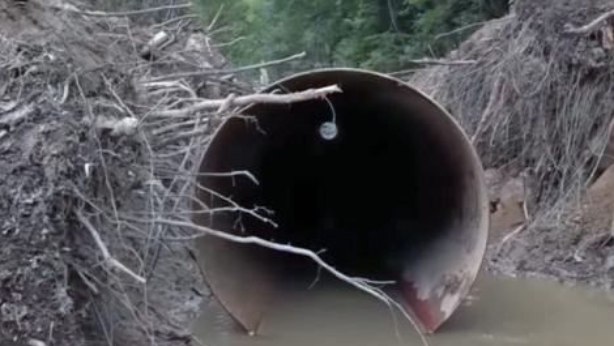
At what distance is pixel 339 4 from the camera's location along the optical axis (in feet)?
91.0

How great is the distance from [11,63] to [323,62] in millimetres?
24552

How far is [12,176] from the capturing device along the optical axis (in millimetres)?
4347

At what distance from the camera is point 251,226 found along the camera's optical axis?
8.46 meters

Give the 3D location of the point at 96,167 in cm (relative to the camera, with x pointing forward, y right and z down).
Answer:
(469, -101, -3)

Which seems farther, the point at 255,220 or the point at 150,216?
the point at 255,220

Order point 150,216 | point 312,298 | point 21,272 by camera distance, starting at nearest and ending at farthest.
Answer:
point 21,272 < point 150,216 < point 312,298

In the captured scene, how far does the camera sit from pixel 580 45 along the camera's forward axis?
28.6 ft

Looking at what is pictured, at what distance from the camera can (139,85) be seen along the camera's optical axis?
20.2 feet

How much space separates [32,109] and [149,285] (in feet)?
7.11

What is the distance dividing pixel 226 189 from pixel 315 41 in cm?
2216

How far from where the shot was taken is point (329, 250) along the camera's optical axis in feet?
32.0

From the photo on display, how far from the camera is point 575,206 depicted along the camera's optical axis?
8.63m

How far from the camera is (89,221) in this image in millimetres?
4624

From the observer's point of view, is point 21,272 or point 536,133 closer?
point 21,272

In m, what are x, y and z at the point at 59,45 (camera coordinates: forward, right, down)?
(5.45, -1.38, -0.71)

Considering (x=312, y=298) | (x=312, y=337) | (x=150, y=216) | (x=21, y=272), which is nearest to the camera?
(x=21, y=272)

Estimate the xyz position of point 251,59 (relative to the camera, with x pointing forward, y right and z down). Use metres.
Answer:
(30.88, -1.75, -3.57)

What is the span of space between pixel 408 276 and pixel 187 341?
2.72 m

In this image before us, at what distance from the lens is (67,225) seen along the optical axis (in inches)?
176

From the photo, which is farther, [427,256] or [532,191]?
[532,191]

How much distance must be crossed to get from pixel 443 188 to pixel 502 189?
2.09 metres

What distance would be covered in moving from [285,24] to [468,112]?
21.8 metres
